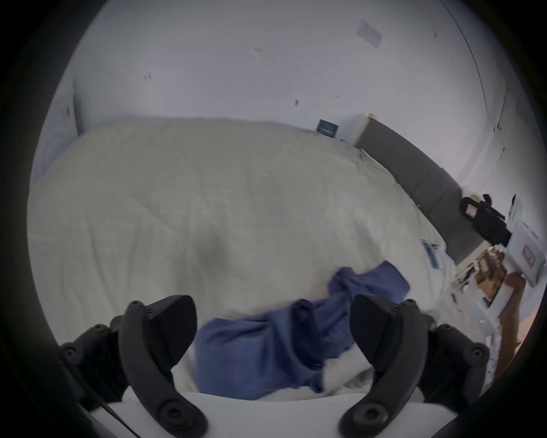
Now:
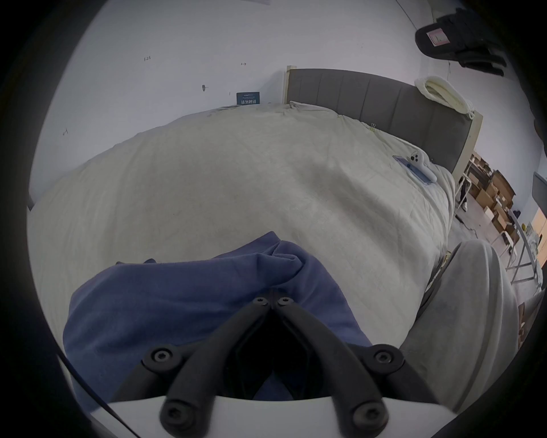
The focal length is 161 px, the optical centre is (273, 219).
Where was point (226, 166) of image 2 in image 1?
[332, 221]
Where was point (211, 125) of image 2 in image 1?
[306, 156]
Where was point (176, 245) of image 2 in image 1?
[314, 273]
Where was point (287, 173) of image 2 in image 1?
[363, 241]
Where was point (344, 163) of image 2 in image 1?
[391, 241]
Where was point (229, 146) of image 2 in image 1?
[329, 198]
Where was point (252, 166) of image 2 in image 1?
[346, 228]
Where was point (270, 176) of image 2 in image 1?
[356, 240]
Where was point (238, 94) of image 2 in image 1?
[321, 121]
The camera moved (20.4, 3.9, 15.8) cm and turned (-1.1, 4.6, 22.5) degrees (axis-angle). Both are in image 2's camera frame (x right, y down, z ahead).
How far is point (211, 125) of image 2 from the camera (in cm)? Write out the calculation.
In image 1: (306, 156)
Lens distortion: too large to triangulate
Depth by eye ≈ 50.4 cm
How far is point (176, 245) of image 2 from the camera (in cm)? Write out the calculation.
In image 1: (314, 273)
Lens distortion: too large to triangulate
Depth by eye ≈ 16.1 cm
